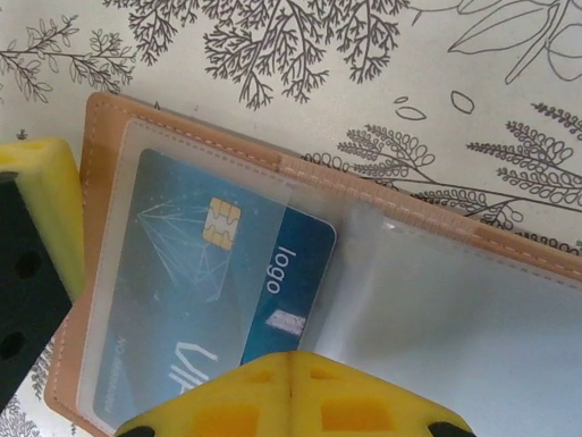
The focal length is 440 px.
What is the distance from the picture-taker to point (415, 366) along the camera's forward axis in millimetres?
102

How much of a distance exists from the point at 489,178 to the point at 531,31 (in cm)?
2.9

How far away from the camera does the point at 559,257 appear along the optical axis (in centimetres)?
8.8

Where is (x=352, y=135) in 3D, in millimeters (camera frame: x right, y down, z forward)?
(14, -18, 98)

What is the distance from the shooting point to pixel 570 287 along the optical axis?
88 mm

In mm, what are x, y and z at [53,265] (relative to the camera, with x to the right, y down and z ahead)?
(-52, 10, 97)

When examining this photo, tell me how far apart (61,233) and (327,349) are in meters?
0.067

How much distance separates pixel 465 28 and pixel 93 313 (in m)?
0.127

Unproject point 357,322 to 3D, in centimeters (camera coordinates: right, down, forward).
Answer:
(1.6, 2.5, 10.6)

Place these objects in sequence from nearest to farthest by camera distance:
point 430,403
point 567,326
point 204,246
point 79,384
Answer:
point 430,403, point 567,326, point 204,246, point 79,384

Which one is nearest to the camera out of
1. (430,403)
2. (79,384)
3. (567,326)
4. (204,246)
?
(430,403)

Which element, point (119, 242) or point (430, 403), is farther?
point (119, 242)

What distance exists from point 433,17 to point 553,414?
8.6 cm

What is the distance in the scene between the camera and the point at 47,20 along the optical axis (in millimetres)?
124

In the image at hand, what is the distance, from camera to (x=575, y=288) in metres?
0.088

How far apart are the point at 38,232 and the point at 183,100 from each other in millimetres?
47

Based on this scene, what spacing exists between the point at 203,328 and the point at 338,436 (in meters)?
0.067

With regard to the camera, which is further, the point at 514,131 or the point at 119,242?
the point at 119,242

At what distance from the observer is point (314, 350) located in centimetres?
11.1

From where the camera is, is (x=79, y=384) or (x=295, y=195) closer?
(x=295, y=195)

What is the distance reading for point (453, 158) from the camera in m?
0.092

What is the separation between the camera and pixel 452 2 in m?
0.086

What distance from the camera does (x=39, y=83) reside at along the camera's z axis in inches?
5.11
